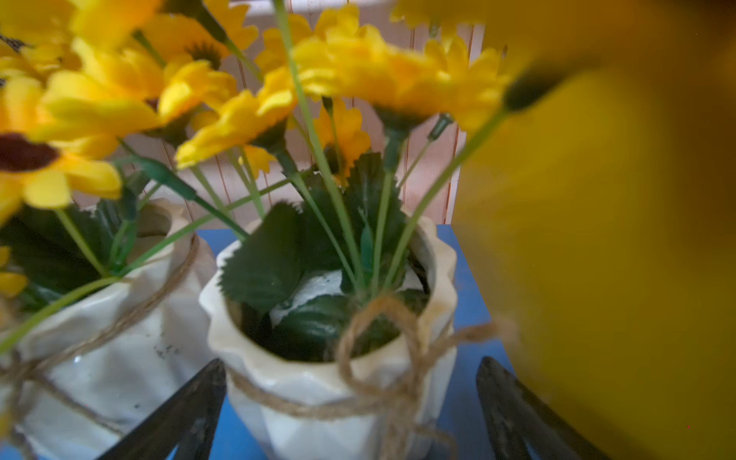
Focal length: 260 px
<question>Compute the depth of the sunflower pot at x=341, y=444 in camera coordinates. Measure in inches. Answer in a sentence.</question>
<answer>From the viewpoint of this photo, the sunflower pot at x=341, y=444 is 2.9 inches away.</answer>
